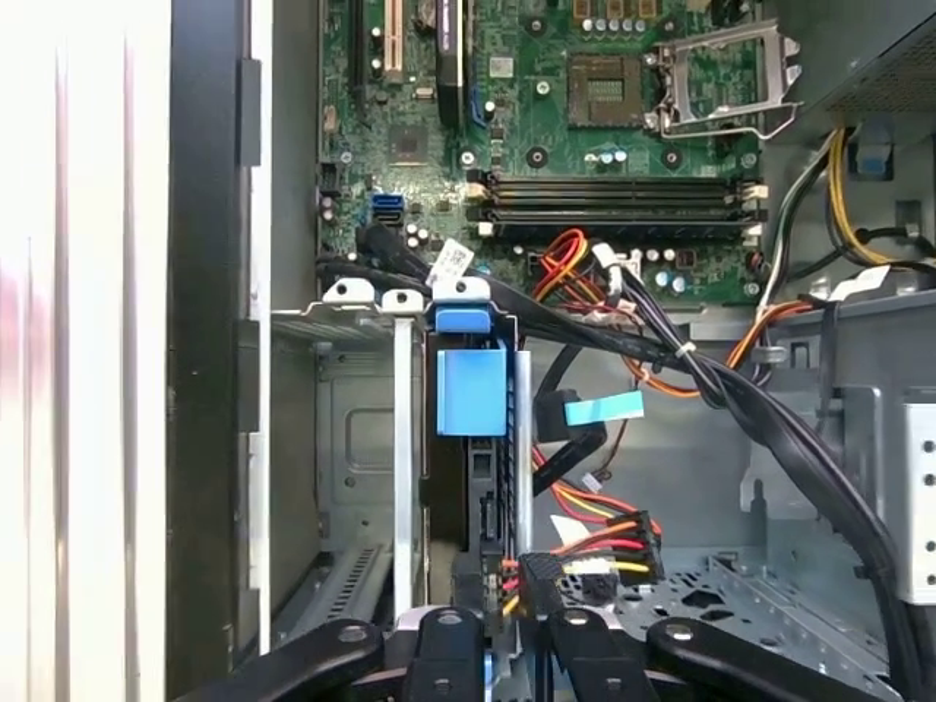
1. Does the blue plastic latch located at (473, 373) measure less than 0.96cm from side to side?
nope
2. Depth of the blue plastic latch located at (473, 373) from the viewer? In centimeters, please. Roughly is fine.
18cm
